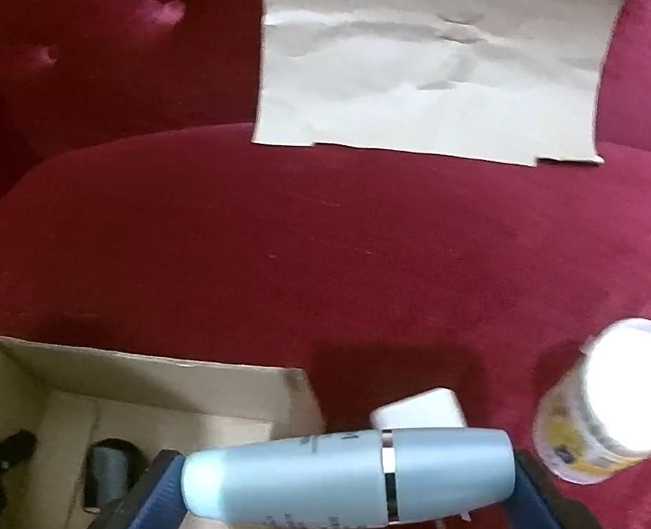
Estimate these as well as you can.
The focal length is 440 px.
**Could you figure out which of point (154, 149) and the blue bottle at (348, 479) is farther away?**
Point (154, 149).

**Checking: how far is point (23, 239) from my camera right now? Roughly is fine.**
38 cm.

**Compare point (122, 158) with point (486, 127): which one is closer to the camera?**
Point (486, 127).

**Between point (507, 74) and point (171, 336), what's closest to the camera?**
Point (171, 336).

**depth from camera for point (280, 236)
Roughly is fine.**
31 cm.

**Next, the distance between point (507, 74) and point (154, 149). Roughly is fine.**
35 cm.

